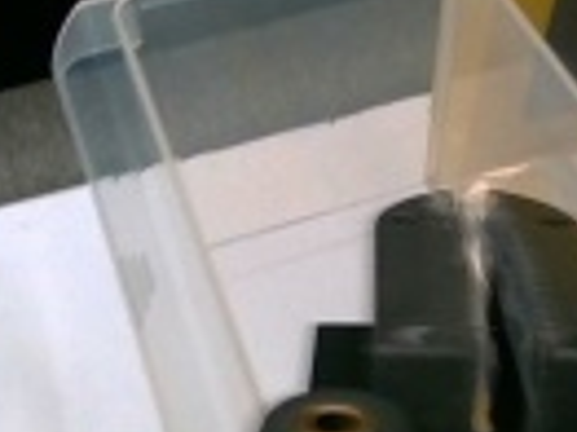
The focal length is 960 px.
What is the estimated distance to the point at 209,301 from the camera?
130mm

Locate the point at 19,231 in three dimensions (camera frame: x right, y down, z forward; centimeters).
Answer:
(-13.6, 0.8, 50.4)

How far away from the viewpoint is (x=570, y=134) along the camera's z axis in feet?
0.536

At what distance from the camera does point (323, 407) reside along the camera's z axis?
0.236ft

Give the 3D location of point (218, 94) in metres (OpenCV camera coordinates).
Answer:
(-0.014, -0.024, 0.193)

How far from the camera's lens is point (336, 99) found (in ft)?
0.679

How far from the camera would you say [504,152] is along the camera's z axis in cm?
19.3

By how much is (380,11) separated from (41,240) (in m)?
0.347

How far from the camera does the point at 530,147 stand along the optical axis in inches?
7.12

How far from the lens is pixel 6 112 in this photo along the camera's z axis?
1.355 metres

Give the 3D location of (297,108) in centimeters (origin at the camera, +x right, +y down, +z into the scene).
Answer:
(0.2, -2.3, 20.5)

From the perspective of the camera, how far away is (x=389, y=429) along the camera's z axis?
0.069 m

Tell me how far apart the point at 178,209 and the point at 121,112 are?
26 mm

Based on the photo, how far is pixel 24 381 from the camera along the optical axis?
0.456m

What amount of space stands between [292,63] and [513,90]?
44 mm

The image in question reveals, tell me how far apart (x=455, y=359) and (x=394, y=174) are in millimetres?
167

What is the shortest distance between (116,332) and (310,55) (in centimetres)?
30.4

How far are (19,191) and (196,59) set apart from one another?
1151mm
